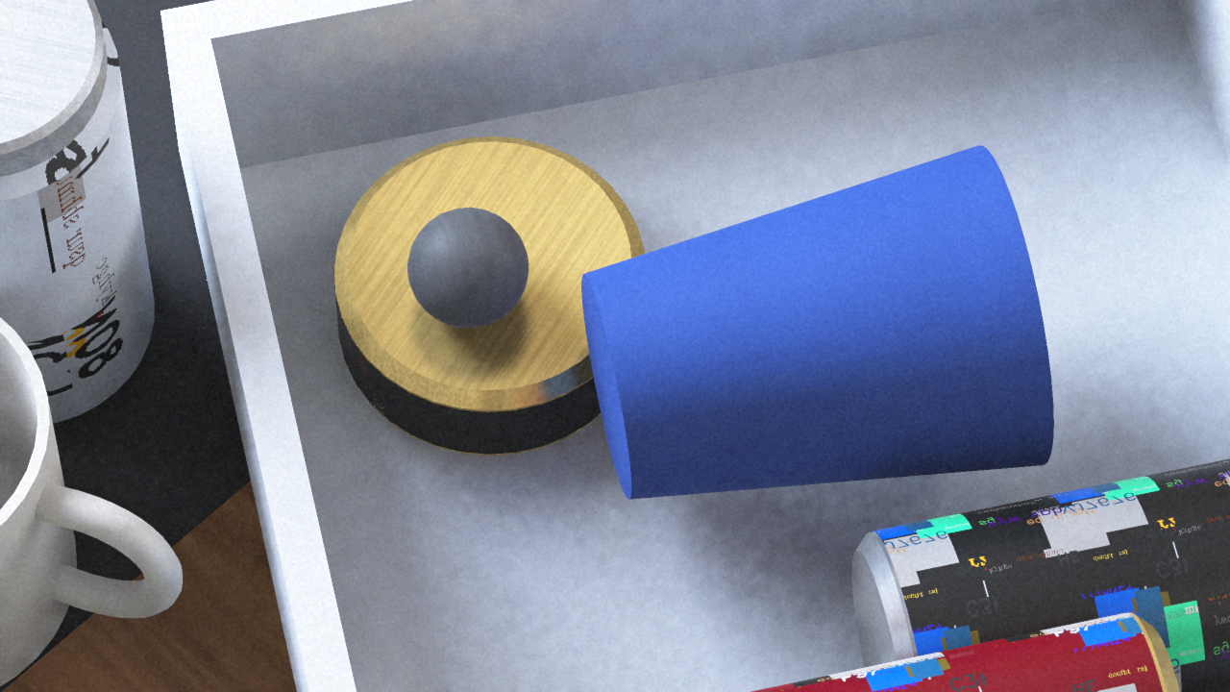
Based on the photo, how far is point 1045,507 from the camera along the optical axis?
135.9 cm

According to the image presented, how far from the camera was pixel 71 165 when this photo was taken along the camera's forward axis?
4.344 ft

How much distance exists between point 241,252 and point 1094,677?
0.256 m

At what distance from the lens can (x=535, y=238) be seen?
1.421 meters

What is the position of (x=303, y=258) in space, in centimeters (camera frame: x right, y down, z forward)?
(-8.7, -2.5, 145.8)

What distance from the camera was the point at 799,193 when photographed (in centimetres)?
146.8

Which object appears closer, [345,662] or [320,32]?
[345,662]

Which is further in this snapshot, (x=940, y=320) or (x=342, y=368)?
(x=342, y=368)

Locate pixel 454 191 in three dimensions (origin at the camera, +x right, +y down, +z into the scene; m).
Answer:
(-0.044, -0.042, 1.428)

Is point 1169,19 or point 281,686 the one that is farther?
point 1169,19

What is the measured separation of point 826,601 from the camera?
141.0 cm

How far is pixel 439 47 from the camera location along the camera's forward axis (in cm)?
143.8

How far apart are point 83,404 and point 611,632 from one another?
0.159 m

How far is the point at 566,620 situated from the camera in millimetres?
1406

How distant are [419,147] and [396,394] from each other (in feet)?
0.309

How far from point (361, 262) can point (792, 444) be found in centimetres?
13.9

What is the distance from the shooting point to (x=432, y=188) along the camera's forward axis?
1428mm
